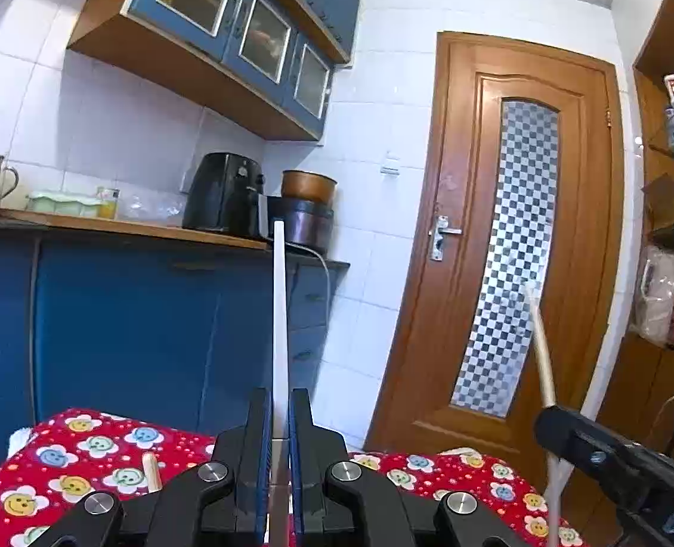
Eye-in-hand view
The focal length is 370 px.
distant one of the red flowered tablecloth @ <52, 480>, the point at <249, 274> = The point at <249, 274>.
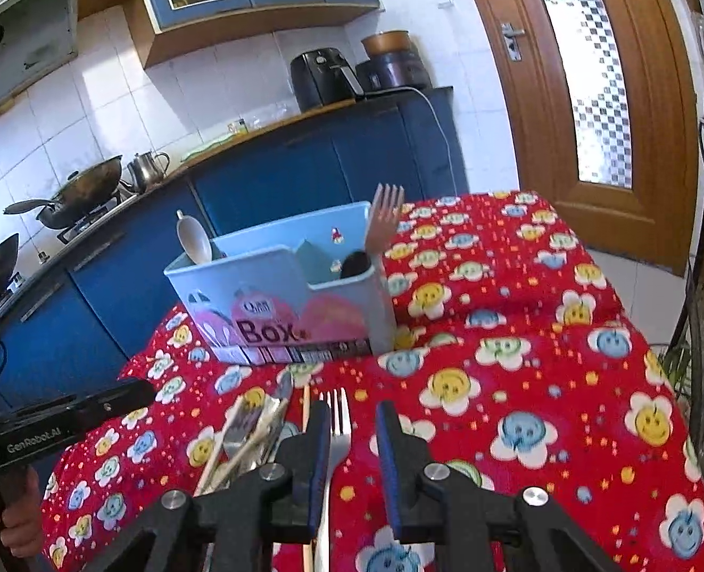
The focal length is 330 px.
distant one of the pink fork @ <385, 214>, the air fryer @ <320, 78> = The air fryer.
